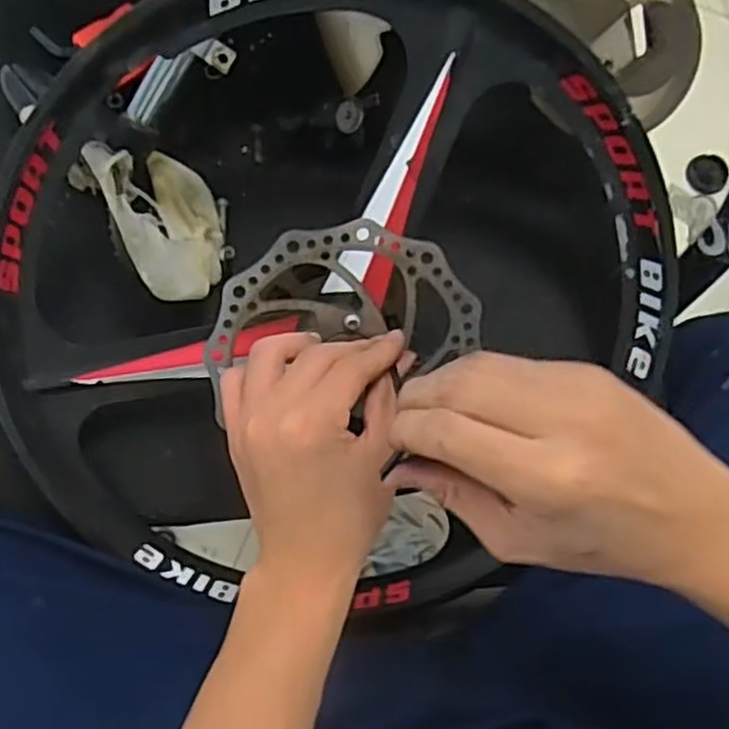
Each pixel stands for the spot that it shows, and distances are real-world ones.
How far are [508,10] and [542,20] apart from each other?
1.9 centimetres

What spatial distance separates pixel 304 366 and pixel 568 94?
220mm

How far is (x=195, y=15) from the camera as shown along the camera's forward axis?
393 mm

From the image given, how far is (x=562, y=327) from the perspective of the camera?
1.807ft

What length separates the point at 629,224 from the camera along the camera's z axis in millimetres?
467

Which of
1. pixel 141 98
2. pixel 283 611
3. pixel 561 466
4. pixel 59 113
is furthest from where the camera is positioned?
pixel 141 98

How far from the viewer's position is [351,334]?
0.411m

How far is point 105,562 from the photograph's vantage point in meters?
0.469

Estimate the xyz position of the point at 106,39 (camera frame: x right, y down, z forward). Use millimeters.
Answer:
(-134, -168, 385)

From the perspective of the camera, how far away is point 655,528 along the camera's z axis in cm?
28.8

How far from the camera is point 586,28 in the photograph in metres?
0.463

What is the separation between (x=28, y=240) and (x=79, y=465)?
0.471ft

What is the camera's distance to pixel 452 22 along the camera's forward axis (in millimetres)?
413

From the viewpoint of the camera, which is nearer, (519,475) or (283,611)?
(519,475)

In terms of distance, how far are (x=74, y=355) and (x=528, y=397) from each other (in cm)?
29.3

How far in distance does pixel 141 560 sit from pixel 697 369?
404 mm

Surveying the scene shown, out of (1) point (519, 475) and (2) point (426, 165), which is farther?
(2) point (426, 165)

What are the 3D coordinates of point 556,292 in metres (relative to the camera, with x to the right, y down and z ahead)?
(0.136, -0.050, 0.549)

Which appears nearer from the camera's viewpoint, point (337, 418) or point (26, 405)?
point (337, 418)

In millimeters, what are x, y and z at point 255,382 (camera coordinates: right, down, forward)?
(-55, 9, 371)

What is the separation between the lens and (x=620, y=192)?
45.9cm

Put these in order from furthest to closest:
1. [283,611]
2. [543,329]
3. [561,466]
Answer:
1. [543,329]
2. [283,611]
3. [561,466]

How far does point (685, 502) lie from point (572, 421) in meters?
0.064
